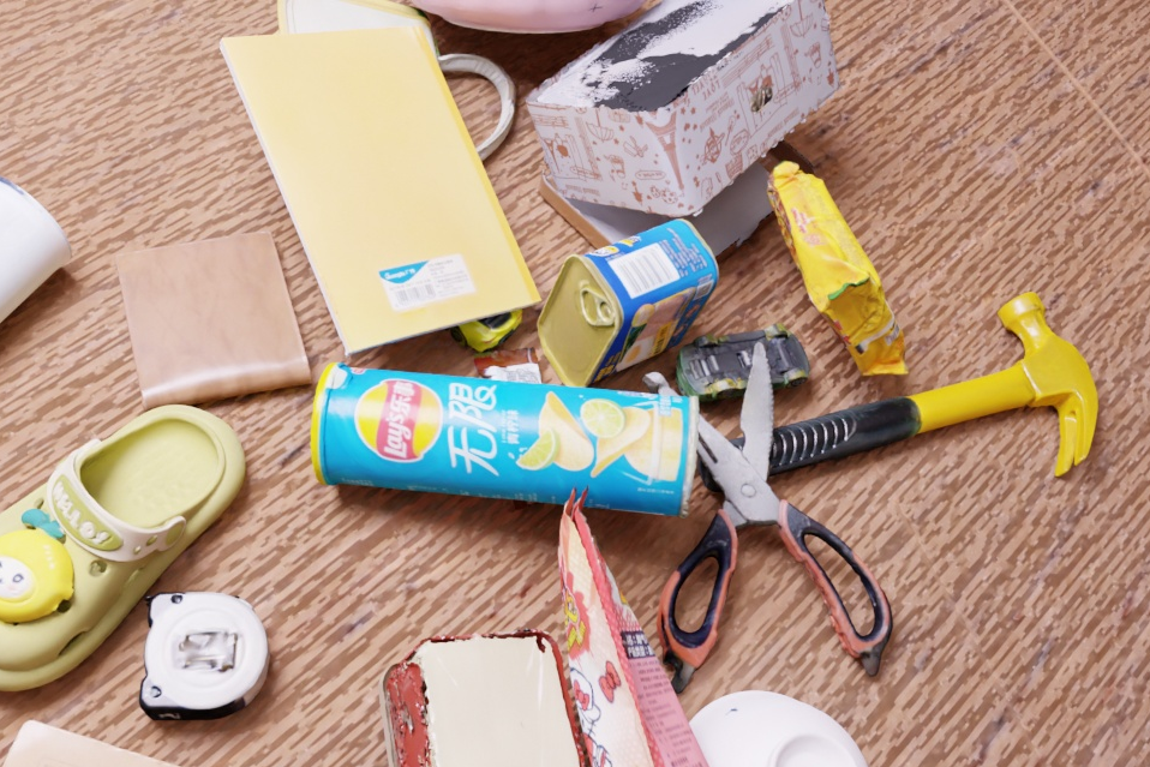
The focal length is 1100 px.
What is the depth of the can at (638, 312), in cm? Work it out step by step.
Edges: (539, 339), (716, 260)
Actual span across the line of sight: about 12.1 cm
Apparent span = sqrt((716 - 539)^2 + (339 - 260)^2) = 194 px
Distance = focal length * actual span / apparent span = 1100 * 12.1 / 194 = 68.6 cm
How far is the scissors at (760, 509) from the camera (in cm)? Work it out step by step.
Edges: (762, 344), (676, 690)
Actual span across the line of sight: about 21.4 cm
Apparent span = sqrt((762 - 676)^2 + (690 - 344)^2) = 357 px
Distance = focal length * actual span / apparent span = 1100 * 21.4 / 357 = 65.9 cm
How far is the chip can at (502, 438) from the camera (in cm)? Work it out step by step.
Edges: (311, 421), (695, 458)
Actual span across the line of sight: about 21.9 cm
Apparent span = sqrt((695 - 311)^2 + (458 - 421)^2) = 386 px
Distance = focal length * actual span / apparent span = 1100 * 21.9 / 386 = 62.4 cm
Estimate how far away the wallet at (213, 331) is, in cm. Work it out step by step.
Edges: (129, 334), (293, 306)
Actual span across the line of sight: about 10.3 cm
Apparent span = sqrt((293 - 129)^2 + (334 - 306)^2) = 166 px
Distance = focal length * actual span / apparent span = 1100 * 10.3 / 166 = 68.3 cm
